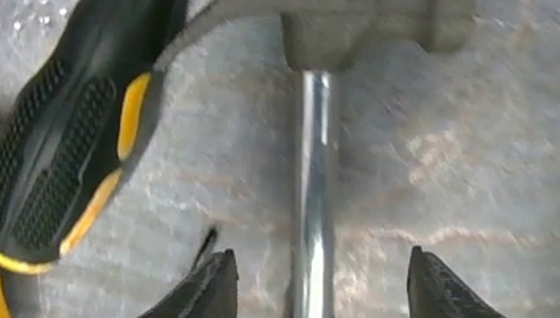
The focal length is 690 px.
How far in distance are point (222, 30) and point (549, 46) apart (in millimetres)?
75

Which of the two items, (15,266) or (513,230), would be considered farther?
(513,230)

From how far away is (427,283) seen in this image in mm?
119

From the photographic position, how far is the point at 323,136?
0.152 metres

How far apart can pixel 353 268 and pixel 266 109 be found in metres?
0.046

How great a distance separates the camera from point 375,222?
16.9 cm

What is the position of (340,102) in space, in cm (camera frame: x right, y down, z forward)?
(1.4, -1.3, 15.9)

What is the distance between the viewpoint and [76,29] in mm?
139

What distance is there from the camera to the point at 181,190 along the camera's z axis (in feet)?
0.548

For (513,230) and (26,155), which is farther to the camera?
(513,230)

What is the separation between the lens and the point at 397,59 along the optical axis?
15.6 cm

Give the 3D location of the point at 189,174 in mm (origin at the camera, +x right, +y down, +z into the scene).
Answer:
(-21, 4, 166)

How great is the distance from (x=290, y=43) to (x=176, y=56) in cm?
2.6

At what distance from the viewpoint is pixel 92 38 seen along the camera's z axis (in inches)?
5.42

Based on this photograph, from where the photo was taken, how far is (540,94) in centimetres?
15.8

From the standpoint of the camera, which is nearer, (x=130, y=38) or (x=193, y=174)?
(x=130, y=38)

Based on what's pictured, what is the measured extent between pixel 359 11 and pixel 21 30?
7.5cm

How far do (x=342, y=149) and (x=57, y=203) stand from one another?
0.064 metres

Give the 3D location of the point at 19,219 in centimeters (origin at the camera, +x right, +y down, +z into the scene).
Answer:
(-5.3, 1.2, 14.4)

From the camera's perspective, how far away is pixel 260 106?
0.160 meters

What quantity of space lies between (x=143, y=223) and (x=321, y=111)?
0.176 feet
